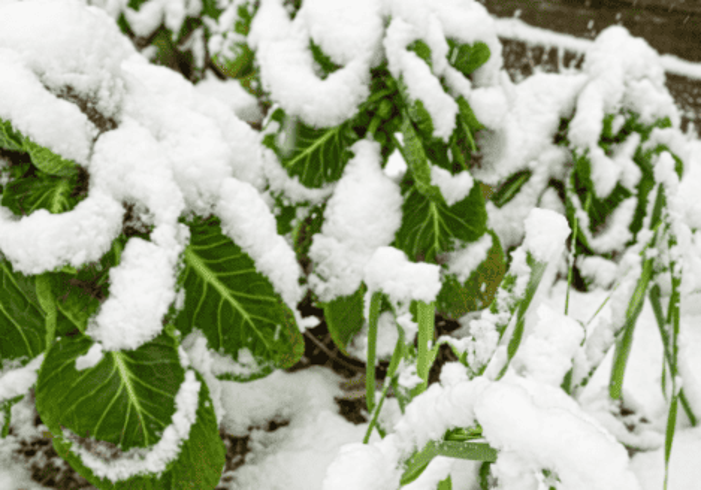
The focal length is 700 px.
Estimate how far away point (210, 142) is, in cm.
89.7
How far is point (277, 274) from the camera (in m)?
0.923
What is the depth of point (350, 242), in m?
1.056
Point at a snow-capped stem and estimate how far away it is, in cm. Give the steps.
Location: (628, 330)
Opposite edges: (610, 396), (653, 239)
Size in pixels = √((653 − 610)² + (396 − 239)²) = 163 px
Real size ≈ 20.6 cm
Depth = focal length × real size ÷ size in pixels = 700 × 20.6 ÷ 163 = 88.5 cm
